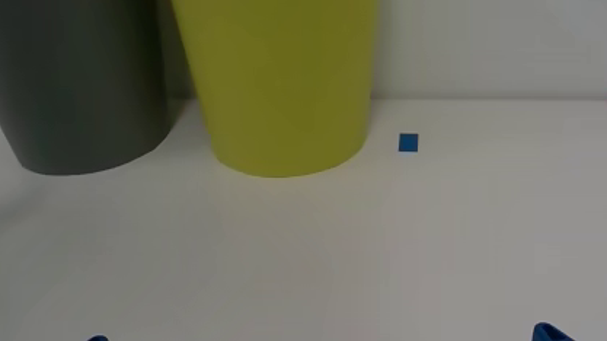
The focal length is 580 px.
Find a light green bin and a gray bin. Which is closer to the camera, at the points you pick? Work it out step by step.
Light green bin: at (274, 22), depth: about 44.1 cm
Gray bin: at (70, 28), depth: about 48.7 cm
Depths: 44.1 < 48.7
Answer: light green bin
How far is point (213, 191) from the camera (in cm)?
52.0
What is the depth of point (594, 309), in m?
0.36
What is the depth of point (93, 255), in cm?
45.7
